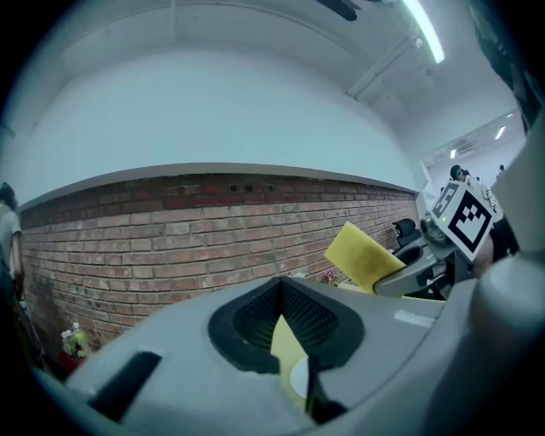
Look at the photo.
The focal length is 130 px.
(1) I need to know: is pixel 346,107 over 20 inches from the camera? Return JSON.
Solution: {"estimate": true}
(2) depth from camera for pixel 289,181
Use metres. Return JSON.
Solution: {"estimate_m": 0.719}
